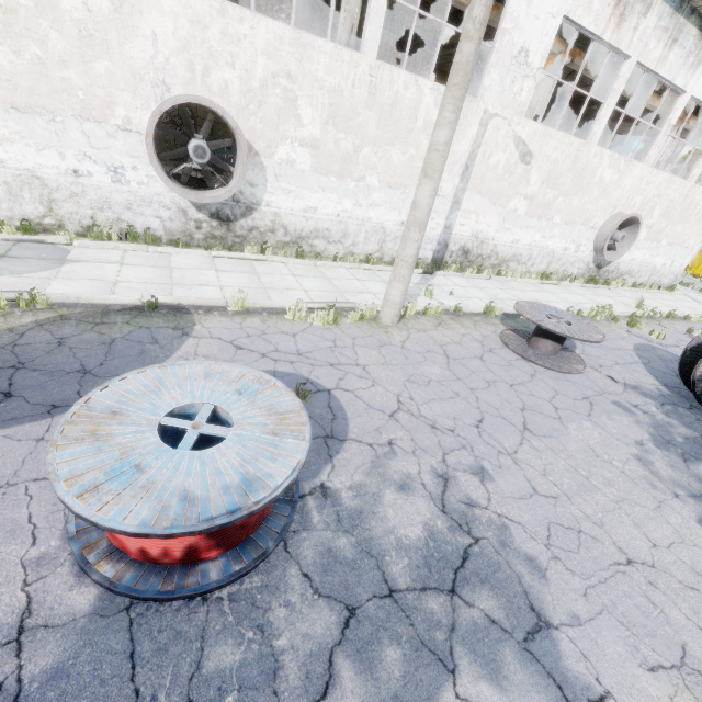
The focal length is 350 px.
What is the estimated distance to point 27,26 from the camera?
21.9ft

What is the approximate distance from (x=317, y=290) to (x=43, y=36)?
23.6ft

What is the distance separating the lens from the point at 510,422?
5832 millimetres

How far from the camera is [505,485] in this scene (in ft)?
15.0

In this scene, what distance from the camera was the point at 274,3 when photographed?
2069cm

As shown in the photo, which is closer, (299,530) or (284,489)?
(284,489)

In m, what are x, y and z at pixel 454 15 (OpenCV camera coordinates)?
(5.13, -16.59, 17.38)

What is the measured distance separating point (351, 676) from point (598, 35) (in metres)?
17.1

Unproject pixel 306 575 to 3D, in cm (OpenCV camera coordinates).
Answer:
(-40, 200, 312)

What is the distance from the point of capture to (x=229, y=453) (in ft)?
9.84

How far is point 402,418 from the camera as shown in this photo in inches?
209

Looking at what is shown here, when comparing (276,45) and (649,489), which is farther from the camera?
(276,45)

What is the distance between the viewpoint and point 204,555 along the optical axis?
296 cm

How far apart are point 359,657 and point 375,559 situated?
2.56 feet

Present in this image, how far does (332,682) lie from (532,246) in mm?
16407

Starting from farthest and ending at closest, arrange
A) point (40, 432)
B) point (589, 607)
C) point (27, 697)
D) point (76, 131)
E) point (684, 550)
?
point (76, 131) → point (684, 550) → point (40, 432) → point (589, 607) → point (27, 697)

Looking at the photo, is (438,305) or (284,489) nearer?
(284,489)

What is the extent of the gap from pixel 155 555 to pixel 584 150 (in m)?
17.6

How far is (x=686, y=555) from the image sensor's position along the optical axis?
423cm

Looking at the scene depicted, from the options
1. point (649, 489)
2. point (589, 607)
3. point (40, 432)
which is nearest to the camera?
point (589, 607)

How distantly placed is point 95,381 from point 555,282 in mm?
17418

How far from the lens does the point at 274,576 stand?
10.0ft

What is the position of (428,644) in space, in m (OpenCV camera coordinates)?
(0.63, 2.40, 2.87)
